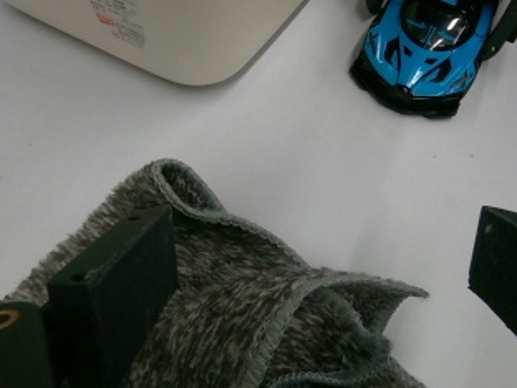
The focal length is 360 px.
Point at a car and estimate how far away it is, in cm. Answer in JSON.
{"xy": [416, 62], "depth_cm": 20.0}
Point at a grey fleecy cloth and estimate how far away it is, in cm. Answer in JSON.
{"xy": [270, 325], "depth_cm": 9.9}
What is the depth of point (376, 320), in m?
0.129
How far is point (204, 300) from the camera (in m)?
0.114
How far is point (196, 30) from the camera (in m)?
0.155
